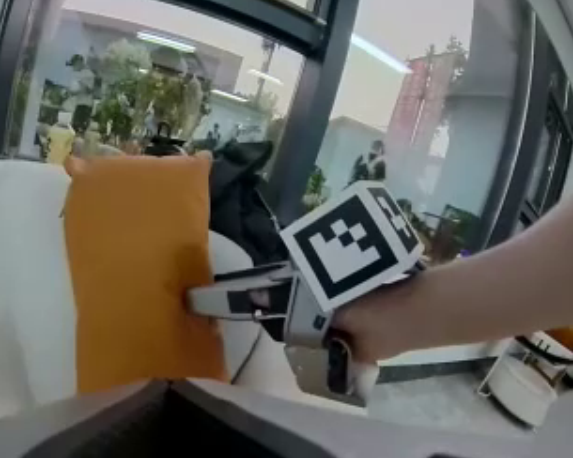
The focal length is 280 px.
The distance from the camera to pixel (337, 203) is 20.1 cm.
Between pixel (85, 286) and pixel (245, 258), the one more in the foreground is pixel (85, 286).
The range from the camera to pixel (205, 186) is 32.4 cm.
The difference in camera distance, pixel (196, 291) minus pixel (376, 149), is -93.9 cm.
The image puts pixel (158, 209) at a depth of 27.0 cm.
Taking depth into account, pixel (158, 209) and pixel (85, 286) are 11.2 cm apart.
